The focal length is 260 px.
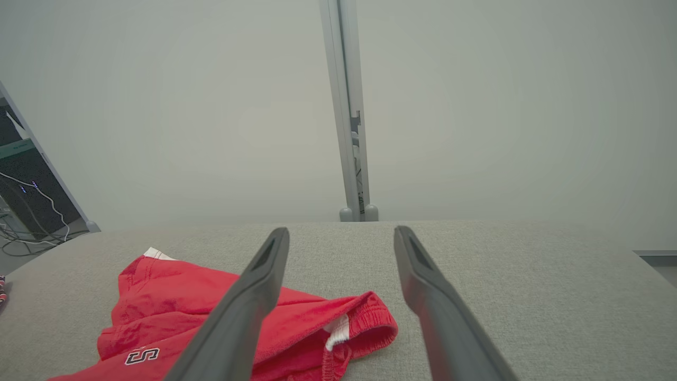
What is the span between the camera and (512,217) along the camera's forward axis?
0.698 metres

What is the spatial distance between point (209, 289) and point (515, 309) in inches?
13.14

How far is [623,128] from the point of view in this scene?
0.546 metres

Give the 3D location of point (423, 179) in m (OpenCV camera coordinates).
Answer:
(0.229, -0.086, 0.693)

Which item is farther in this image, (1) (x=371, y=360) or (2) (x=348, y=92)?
(2) (x=348, y=92)

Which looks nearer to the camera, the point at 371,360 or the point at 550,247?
the point at 371,360

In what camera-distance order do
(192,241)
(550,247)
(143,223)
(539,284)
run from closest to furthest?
(539,284) < (550,247) < (192,241) < (143,223)

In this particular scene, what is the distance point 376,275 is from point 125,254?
0.444 metres

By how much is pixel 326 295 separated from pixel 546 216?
69.0 cm

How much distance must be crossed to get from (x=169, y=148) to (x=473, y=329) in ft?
2.916

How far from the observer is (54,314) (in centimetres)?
33.4

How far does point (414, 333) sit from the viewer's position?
0.249m

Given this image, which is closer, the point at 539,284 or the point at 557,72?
the point at 539,284

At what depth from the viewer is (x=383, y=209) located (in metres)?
0.762

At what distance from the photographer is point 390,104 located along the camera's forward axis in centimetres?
61.3

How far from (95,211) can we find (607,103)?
1527 millimetres

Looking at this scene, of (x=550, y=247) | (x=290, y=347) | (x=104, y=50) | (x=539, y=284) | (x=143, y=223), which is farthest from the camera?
(x=143, y=223)

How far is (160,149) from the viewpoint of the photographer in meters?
0.758

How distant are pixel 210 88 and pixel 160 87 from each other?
0.461 ft

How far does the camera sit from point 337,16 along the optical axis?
1.775 feet

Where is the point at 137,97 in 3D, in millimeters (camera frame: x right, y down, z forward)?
(-534, -308, 686)

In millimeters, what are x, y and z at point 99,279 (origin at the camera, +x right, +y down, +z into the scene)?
(-365, 104, 390)

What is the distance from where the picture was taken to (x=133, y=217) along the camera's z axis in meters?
0.909
